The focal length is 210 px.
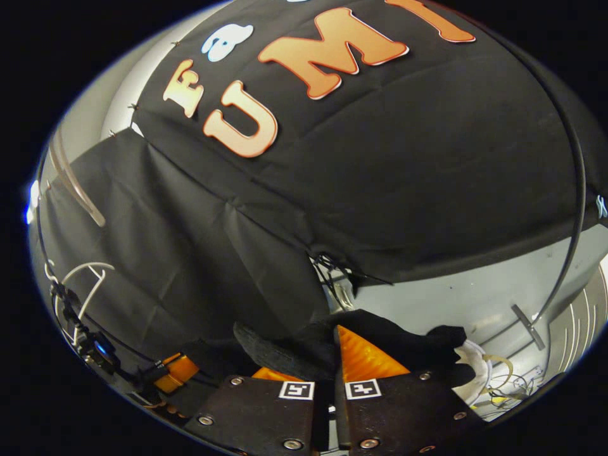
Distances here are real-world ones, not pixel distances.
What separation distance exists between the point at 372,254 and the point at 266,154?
77.5 cm

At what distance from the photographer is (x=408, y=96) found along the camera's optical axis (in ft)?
1.287

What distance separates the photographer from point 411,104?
0.407 metres

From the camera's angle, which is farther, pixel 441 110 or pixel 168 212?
pixel 168 212

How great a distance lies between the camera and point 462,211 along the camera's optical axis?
0.618 m

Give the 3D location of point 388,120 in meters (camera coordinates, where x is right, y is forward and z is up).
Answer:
(0.235, 0.474, 0.359)

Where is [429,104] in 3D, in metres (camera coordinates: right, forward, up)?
(0.334, 0.383, 0.402)

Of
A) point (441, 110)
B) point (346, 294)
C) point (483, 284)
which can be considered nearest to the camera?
point (441, 110)

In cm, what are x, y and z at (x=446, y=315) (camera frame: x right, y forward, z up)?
(71.2, 75.1, -51.2)

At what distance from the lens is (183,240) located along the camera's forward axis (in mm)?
900

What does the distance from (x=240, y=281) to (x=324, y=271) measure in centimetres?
50.9

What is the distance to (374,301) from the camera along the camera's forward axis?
113.5 centimetres

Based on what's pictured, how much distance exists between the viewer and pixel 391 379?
0.200ft

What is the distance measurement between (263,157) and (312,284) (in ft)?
2.576

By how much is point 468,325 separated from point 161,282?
160.8 centimetres

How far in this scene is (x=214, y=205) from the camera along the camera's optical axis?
3.082 feet

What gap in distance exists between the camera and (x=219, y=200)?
3.114 ft

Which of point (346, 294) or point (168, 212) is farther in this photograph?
point (346, 294)

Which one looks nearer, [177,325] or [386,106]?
[386,106]

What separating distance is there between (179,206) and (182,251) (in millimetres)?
257

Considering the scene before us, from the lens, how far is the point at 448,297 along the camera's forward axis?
82.1cm

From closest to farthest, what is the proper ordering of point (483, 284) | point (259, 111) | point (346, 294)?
point (259, 111)
point (483, 284)
point (346, 294)

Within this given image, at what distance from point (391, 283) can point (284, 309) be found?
67.9cm
